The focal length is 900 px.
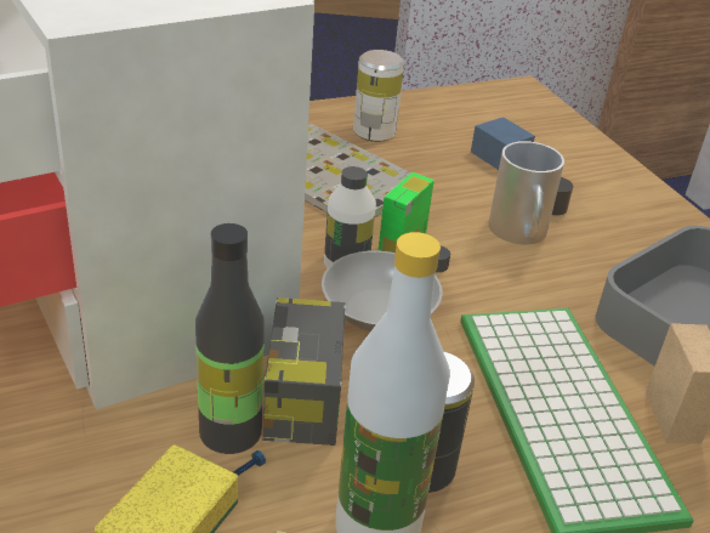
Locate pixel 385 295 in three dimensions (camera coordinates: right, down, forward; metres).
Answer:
(0.035, 0.034, 1.053)

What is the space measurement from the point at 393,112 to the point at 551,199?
0.31 metres

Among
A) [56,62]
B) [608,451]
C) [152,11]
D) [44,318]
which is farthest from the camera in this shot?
[44,318]

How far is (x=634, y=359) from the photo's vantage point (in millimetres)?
1001

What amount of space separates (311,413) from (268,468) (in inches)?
2.51

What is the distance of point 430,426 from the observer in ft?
2.25

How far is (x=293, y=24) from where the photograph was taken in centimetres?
75.2

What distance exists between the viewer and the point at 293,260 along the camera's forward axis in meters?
0.90

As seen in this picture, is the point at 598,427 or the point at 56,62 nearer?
the point at 56,62

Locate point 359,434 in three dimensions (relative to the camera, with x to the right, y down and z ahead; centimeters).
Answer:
(0.4, 12.8, 69.3)

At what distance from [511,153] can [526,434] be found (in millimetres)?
424

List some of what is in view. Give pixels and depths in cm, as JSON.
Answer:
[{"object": "can", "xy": [378, 95], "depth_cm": 130.9}, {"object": "block", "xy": [497, 139], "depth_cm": 129.9}, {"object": "box", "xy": [405, 210], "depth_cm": 107.0}, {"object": "bottle", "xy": [395, 412], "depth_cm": 66.2}]

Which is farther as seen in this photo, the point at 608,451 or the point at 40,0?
the point at 608,451

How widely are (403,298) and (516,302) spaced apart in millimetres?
465

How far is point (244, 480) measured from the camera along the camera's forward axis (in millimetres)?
825

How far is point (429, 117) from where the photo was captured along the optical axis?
1437 mm

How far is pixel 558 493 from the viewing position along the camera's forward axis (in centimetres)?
81.9

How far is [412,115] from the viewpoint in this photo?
1.44 meters
